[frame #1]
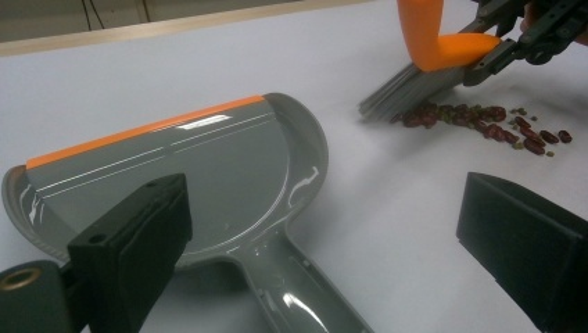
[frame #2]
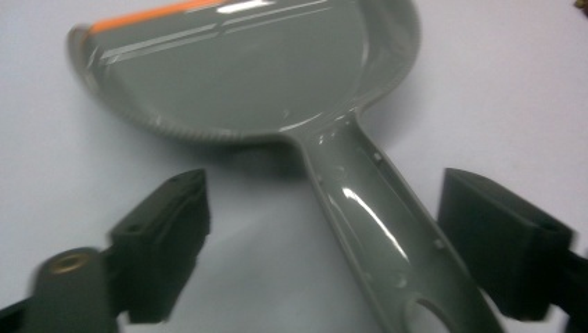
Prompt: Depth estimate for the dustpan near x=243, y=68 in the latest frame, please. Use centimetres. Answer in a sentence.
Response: Relative to the camera, the dustpan near x=243, y=68 in the latest frame sits at a depth of 17.3 cm.

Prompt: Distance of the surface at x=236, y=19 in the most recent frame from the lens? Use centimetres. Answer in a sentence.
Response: Seen from the camera, the surface at x=236, y=19 in the most recent frame lies at a depth of 19.3 cm.

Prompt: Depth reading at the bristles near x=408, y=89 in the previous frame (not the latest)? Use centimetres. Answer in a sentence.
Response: The bristles near x=408, y=89 in the previous frame (not the latest) is at a depth of 25.4 cm.

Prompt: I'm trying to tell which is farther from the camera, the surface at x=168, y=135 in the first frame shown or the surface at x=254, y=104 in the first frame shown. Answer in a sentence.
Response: Ranking the surface at x=168, y=135 in the first frame shown and the surface at x=254, y=104 in the first frame shown by depth, the farther comes out as the surface at x=254, y=104 in the first frame shown.

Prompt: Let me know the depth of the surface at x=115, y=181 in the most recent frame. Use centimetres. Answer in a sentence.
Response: The z-distance from the camera to the surface at x=115, y=181 in the most recent frame is 14.0 cm.

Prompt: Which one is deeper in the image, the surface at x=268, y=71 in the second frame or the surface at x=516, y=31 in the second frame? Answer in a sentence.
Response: Of the surface at x=516, y=31 in the second frame and the surface at x=268, y=71 in the second frame, the one sitting further away is the surface at x=516, y=31 in the second frame.

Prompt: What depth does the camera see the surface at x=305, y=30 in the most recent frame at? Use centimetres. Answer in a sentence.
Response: In camera coordinates, the surface at x=305, y=30 in the most recent frame has a depth of 19.0 cm.

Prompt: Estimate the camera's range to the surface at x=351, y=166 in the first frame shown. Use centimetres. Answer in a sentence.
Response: Looking through the camera, the surface at x=351, y=166 in the first frame shown is about 22.4 cm away.

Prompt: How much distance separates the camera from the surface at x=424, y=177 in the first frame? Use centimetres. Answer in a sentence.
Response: The depth of the surface at x=424, y=177 in the first frame is 22.0 cm.

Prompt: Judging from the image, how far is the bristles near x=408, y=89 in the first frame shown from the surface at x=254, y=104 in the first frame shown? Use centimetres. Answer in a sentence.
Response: The distance separating the bristles near x=408, y=89 in the first frame shown and the surface at x=254, y=104 in the first frame shown is roughly 13.1 cm.

